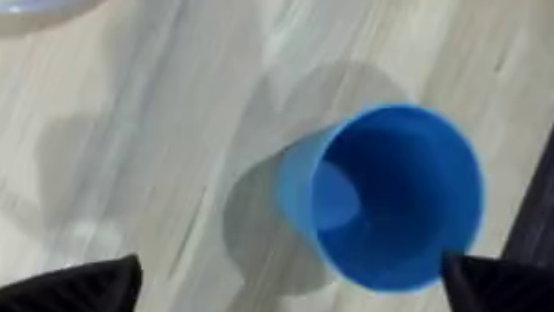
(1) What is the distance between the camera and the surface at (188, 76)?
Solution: 34.9 centimeters
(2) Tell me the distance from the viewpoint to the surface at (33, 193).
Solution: 33.0 centimeters
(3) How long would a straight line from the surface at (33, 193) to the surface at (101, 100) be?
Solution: 5.7 centimeters
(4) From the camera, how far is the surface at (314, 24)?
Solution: 36.5 centimeters
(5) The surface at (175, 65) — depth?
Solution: 34.7 centimeters
